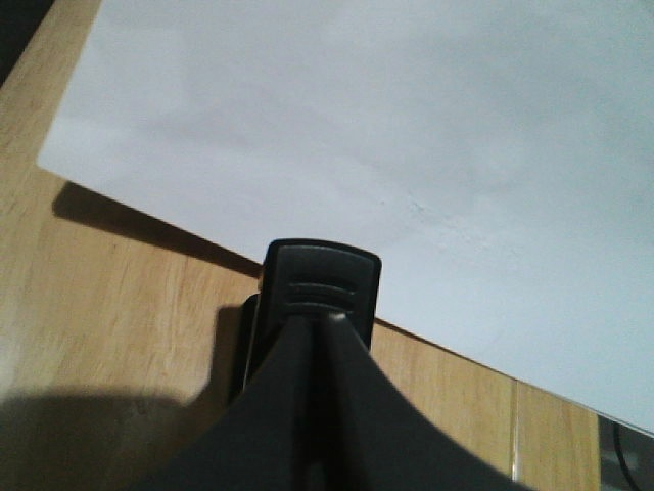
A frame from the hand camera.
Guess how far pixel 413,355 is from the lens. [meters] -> roughly 0.217 m
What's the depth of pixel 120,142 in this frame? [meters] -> roughly 0.217 m
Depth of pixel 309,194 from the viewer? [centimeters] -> roughly 22.9 cm
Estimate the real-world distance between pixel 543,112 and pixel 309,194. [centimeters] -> roughly 14.7 cm
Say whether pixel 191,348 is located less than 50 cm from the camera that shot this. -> yep
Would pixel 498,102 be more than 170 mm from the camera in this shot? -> yep
